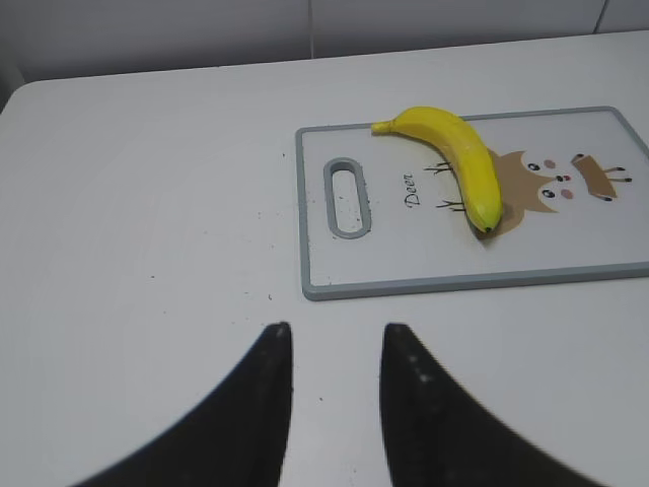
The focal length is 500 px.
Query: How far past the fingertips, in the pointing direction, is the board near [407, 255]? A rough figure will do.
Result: Looks like 12 in.
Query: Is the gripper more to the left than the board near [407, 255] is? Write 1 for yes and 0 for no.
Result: 1
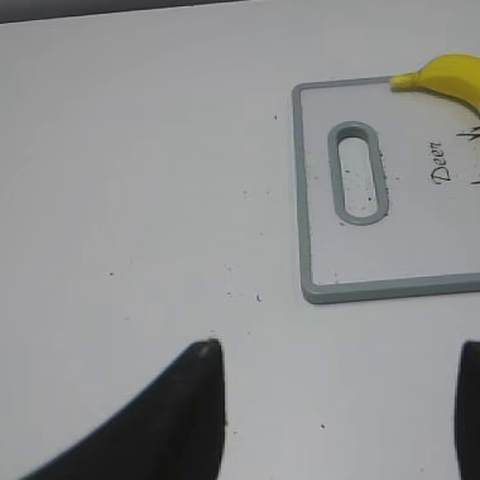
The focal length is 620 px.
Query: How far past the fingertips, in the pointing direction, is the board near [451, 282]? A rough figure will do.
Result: Looks like 10 in.
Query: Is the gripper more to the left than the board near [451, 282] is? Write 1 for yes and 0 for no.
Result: 1
